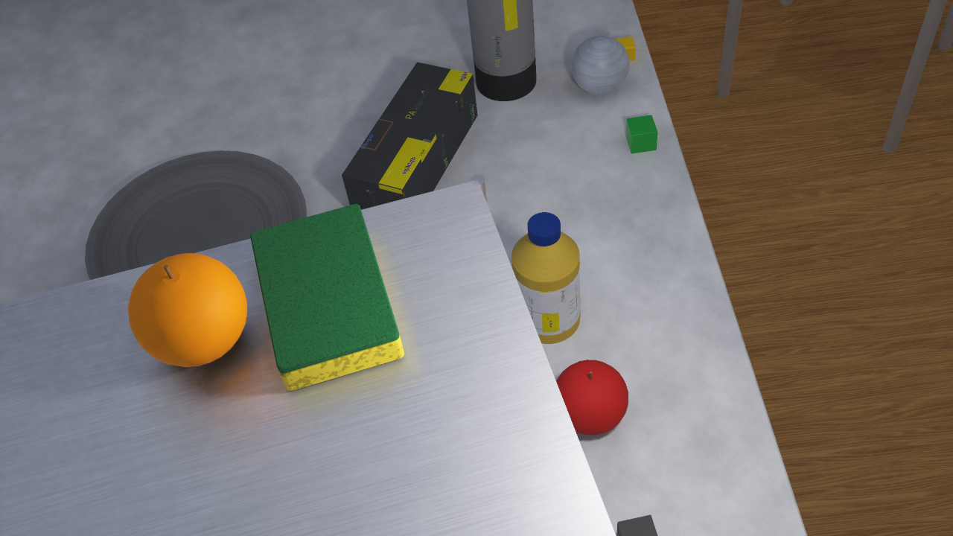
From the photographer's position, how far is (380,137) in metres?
1.097

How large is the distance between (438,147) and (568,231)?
175 mm

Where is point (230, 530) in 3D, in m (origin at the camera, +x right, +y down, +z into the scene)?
(-0.136, 0.145, 0.547)

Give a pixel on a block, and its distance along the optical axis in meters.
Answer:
(641, 134), 1.118 meters

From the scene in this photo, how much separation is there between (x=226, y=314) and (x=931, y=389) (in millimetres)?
1505

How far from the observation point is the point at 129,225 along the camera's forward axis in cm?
112.6

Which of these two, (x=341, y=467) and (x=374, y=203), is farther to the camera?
(x=374, y=203)

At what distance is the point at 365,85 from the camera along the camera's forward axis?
125.8 cm

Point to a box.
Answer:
(413, 138)

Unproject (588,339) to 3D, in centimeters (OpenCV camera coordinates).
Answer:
(11.2, 7.2, 98.5)

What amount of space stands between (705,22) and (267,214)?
161.9 cm

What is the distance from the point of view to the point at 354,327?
59.4cm

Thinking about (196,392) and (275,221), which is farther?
(275,221)

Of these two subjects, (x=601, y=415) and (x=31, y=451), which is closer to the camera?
(x=31, y=451)

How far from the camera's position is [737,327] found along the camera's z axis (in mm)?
978

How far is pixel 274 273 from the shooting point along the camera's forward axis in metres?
0.626

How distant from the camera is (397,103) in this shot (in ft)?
3.705

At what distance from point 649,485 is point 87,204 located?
0.728 metres

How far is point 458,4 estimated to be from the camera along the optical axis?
1346 mm
